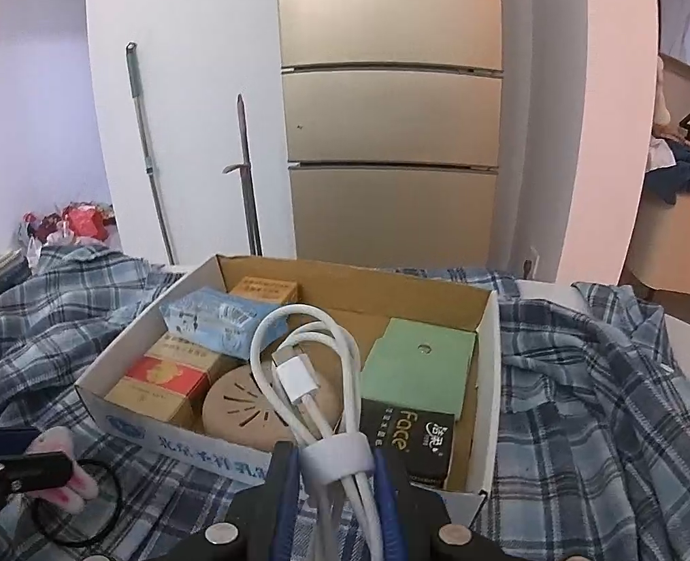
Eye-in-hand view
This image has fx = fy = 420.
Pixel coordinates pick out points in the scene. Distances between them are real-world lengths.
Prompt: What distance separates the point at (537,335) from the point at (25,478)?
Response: Best guess: 34.2 centimeters.

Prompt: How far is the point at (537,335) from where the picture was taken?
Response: The camera is 29.8 centimeters from the point at (537,335).

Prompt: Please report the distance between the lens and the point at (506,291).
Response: The depth is 39.8 centimeters.

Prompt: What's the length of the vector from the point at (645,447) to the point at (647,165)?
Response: Roughly 119.2 centimeters.

